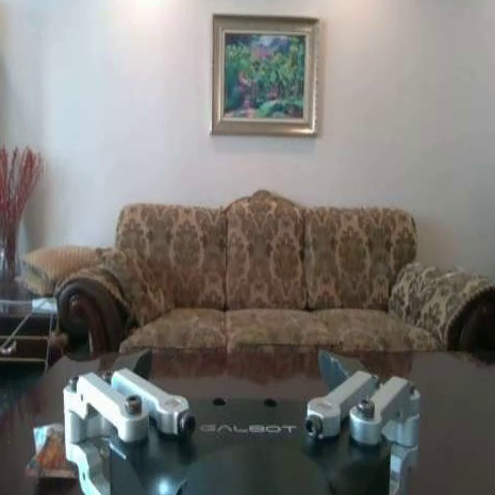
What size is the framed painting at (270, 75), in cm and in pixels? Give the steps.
True size ≈ 79.5 cm
Opposite edges: (213, 74), (317, 76)
Apparent size = √((317 - 213)² + (76 - 74)²) = 104 px
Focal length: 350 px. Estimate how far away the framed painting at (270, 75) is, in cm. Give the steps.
Depth = focal length × true size / apparent size = 350 × 79.5 / 104 = 267.5 cm
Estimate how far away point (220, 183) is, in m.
2.68
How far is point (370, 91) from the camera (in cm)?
265.3
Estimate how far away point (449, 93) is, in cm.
265.7
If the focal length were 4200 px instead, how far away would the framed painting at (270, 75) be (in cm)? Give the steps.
Depth = focal length × true size / apparent size = 4200 × 79.5 / 104 = 3210.6 cm
